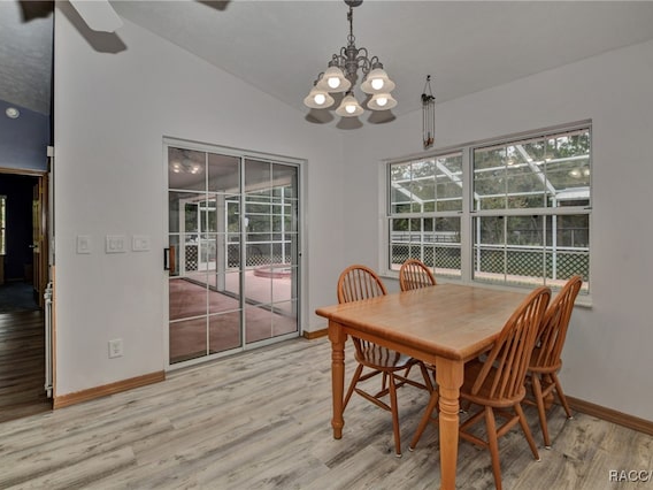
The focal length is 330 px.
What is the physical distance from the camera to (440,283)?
3131mm

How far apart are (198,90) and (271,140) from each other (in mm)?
817

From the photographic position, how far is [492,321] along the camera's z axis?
5.76ft

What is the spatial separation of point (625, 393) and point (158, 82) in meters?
4.09

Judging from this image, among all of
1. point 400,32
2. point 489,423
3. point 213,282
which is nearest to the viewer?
point 489,423

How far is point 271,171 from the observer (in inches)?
141

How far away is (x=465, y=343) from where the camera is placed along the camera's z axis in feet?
4.63

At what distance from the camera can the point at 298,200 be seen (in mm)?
3787

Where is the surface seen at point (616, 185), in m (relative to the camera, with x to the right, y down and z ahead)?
(1.89, -0.38, 2.15)

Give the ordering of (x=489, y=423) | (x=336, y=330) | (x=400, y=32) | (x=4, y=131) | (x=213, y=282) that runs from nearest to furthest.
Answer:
(x=489, y=423) → (x=336, y=330) → (x=400, y=32) → (x=213, y=282) → (x=4, y=131)

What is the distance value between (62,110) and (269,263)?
211cm

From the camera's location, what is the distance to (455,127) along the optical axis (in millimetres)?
2962

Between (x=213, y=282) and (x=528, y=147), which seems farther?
(x=213, y=282)

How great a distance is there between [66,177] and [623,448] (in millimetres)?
3938

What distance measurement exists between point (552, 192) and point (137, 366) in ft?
11.6

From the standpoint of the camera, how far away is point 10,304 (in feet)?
17.3

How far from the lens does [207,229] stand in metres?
3.12

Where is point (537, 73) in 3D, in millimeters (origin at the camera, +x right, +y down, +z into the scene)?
(1569, -1278, 2460)

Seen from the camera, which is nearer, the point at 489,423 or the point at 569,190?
the point at 489,423

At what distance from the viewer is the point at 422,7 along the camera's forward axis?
2.08 m

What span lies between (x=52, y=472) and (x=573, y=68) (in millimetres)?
3992

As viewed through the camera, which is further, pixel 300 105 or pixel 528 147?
pixel 300 105

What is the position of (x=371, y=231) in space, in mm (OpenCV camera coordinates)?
(516, -149, 3766)
